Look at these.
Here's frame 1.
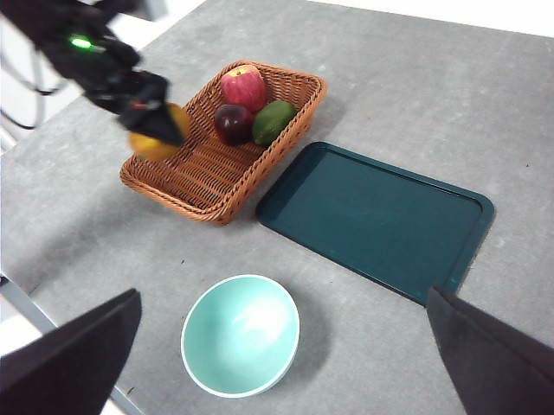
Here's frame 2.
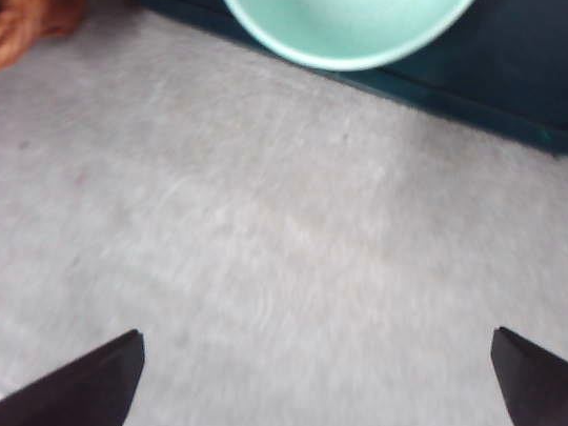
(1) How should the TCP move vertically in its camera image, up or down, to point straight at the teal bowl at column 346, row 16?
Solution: Up
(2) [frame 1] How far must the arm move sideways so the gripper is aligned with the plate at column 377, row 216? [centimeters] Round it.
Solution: 12 cm right
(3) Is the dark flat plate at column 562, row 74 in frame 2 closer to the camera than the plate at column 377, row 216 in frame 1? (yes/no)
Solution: Yes
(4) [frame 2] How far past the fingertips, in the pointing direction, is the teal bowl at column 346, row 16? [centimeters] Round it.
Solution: 16 cm
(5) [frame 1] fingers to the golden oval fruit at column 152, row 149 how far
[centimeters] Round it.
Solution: 39 cm
